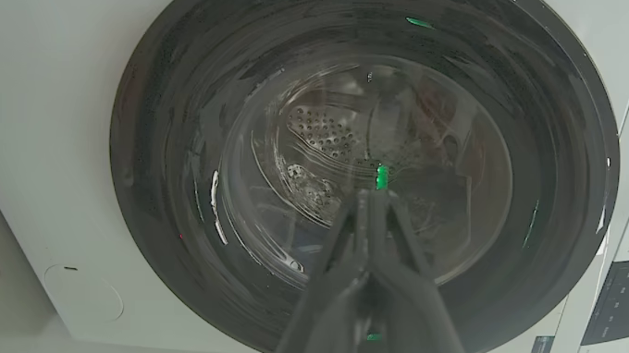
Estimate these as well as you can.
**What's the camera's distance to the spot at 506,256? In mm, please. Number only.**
471

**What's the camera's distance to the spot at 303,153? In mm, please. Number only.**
521

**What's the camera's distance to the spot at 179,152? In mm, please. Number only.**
476

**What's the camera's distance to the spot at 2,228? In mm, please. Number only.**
661

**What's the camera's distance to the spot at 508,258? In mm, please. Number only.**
469

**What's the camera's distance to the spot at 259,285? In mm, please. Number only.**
558

